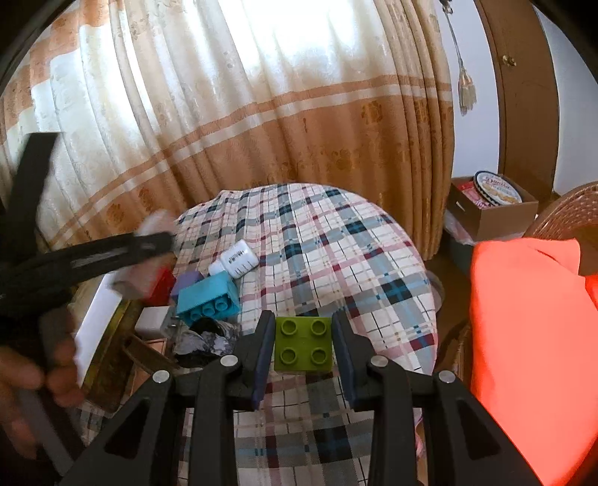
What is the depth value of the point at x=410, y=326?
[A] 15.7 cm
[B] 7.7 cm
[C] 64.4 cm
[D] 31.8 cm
[A] 15.7 cm
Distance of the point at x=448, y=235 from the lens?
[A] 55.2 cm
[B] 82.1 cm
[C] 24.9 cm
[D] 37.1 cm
[B] 82.1 cm
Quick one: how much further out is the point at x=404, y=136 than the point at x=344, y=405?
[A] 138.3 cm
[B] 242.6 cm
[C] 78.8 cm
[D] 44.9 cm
[D] 44.9 cm
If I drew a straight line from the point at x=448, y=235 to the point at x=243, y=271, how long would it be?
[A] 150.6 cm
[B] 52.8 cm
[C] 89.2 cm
[C] 89.2 cm
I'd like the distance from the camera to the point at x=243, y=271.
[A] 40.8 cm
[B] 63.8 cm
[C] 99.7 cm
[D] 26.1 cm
[D] 26.1 cm
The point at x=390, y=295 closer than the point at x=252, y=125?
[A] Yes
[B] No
[A] Yes
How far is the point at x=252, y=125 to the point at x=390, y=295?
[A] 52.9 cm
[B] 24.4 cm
[A] 52.9 cm
